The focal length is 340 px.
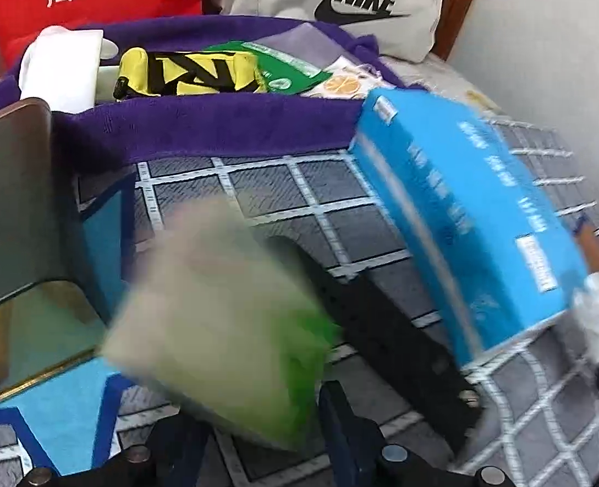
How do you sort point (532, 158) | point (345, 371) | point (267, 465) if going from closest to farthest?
point (267, 465) < point (345, 371) < point (532, 158)

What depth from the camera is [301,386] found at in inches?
4.11

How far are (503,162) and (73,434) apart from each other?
0.800 ft

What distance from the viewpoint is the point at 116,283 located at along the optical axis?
0.135 m

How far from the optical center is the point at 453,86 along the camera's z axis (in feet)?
1.353

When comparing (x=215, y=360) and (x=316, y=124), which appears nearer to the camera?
(x=215, y=360)

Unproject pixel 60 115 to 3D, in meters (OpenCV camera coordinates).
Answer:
(-0.122, -0.075, 0.138)

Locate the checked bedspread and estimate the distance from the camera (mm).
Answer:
(315, 186), 198 mm

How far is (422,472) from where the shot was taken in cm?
6.2

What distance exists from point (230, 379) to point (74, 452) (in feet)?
0.247

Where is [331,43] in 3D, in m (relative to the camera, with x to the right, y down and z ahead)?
(0.037, -0.207, 0.303)

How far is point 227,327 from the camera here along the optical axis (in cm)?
9.0

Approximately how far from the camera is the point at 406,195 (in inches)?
6.92

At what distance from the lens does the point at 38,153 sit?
3.85 inches

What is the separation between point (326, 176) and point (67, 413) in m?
0.184

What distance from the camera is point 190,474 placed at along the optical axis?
0.071 meters

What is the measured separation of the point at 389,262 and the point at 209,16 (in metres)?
0.304

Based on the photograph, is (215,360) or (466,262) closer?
(215,360)
